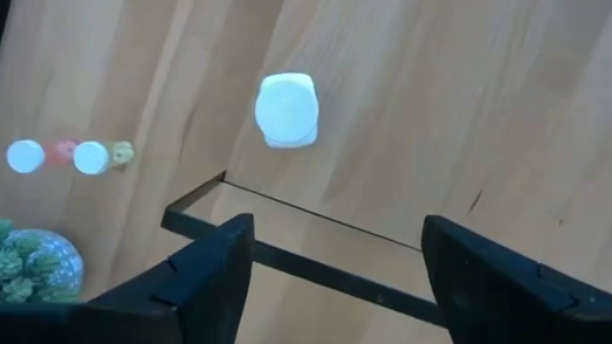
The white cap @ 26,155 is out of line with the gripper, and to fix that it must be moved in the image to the right.
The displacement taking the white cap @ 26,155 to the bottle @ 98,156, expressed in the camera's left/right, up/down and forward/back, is 60 millimetres right, 1 millimetre down and 2 millimetres forward.
